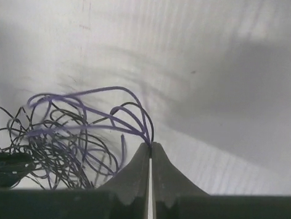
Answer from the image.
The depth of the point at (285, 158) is 5.4 inches.
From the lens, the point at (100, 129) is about 7.9 inches away.
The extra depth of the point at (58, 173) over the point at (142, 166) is 5.2 inches.
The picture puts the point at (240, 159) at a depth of 5.9 inches.
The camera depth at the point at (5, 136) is 10.8 inches.
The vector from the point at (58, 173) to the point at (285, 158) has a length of 7.9 inches.
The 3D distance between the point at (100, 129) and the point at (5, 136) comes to 5.7 inches.
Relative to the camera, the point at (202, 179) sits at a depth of 6.6 inches.
